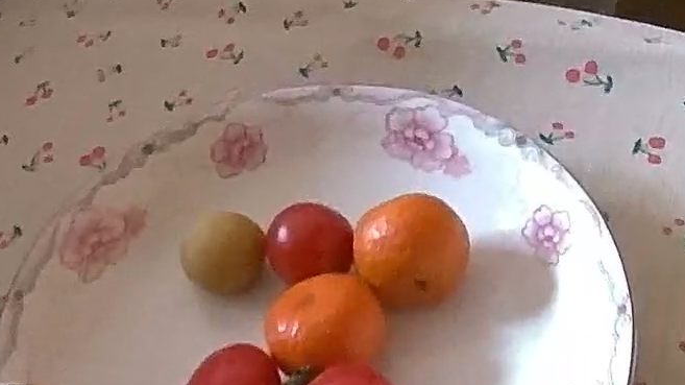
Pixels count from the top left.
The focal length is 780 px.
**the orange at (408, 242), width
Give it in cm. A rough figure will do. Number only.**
3

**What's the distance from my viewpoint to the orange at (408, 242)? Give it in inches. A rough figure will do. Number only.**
9

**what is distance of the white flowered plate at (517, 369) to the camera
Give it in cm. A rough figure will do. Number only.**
22

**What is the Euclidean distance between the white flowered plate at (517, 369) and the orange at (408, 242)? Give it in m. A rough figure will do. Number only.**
0.05

